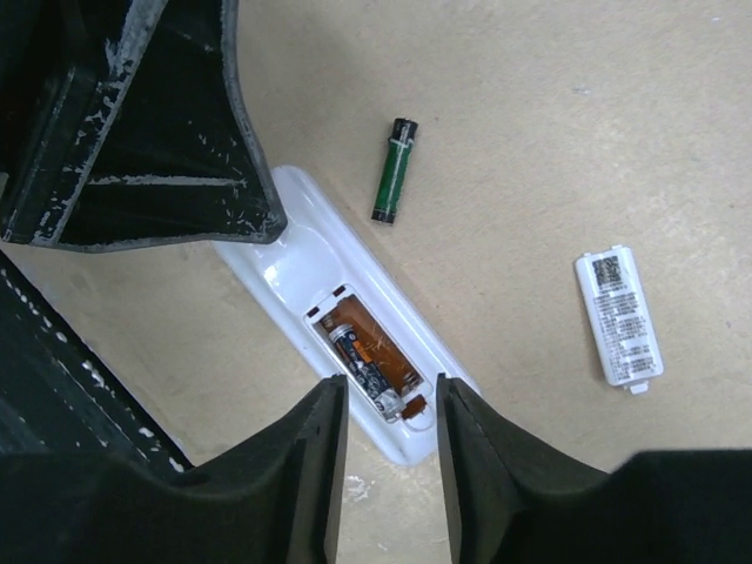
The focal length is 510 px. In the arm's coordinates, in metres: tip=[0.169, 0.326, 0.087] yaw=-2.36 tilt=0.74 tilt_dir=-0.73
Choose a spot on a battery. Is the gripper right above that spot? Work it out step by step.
Battery: pixel (363, 369)
Going straight down, the gripper lands at: (402, 343)
Error right in the picture ≈ -0.016 m
Error up in the picture ≈ -0.010 m
Picture right, in the arm's axes = (cos(yaw), sin(yaw)) = (cos(-2.36), sin(-2.36)) = (-0.710, -0.704)
Picture up, in the arm's axes = (-sin(yaw), cos(yaw)) = (0.704, -0.710)
Move = error right * picture right + error up * picture up = -0.016 * (-0.710, -0.704) + (-0.010) * (0.704, -0.710) = (0.004, 0.018) m
New position = tip + move = (0.169, 0.326) + (0.004, 0.018) = (0.173, 0.344) m
Length of the move = sqrt(0.004^2 + 0.018^2) = 0.018 m
Lined up (within 0.02 m)? 0.018 < 0.02, so yes
